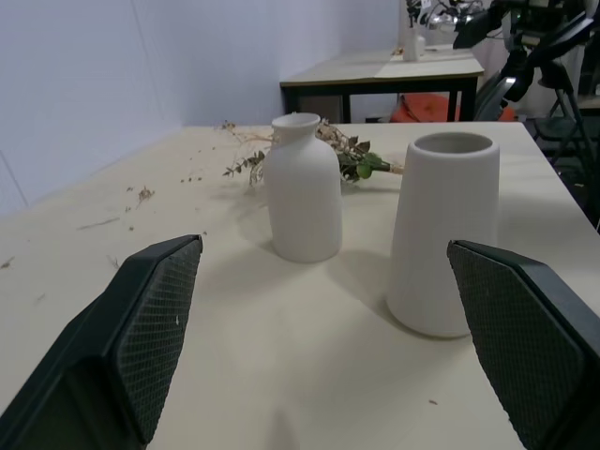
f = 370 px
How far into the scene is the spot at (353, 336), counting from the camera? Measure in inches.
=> around 10.1 inches
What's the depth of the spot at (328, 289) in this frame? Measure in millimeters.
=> around 309 millimeters
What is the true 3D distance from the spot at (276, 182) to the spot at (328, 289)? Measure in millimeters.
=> around 100 millimeters
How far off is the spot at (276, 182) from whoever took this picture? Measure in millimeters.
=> around 313 millimeters
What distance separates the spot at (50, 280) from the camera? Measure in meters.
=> around 0.365 meters
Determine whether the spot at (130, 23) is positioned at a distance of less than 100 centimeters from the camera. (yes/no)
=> yes
